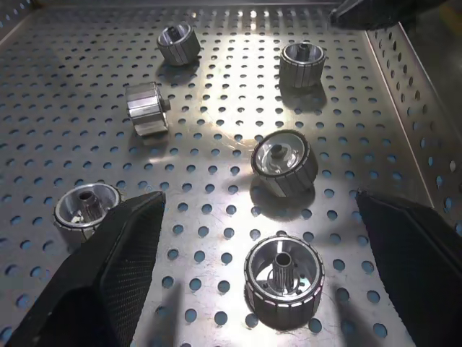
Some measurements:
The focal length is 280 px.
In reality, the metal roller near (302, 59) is 1.4 in wide.
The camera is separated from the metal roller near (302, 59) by 9.2 in.
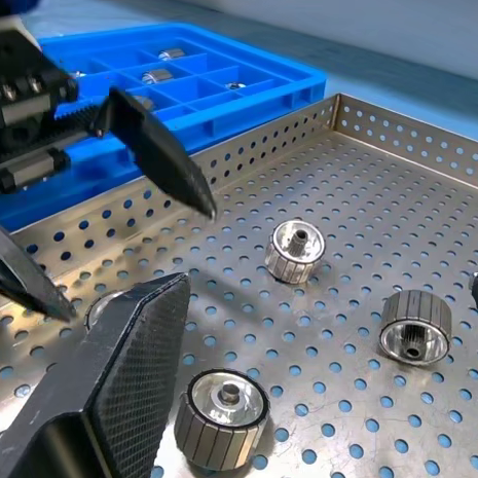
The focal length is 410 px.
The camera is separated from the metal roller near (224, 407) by 6.3 in.
